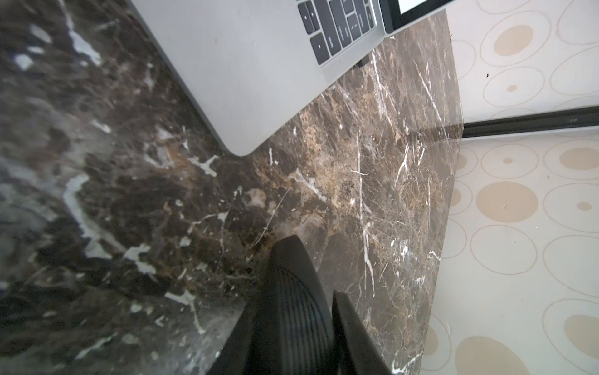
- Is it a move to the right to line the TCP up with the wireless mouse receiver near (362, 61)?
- yes
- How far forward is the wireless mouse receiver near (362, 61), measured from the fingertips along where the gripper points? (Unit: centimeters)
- about 17.0 cm
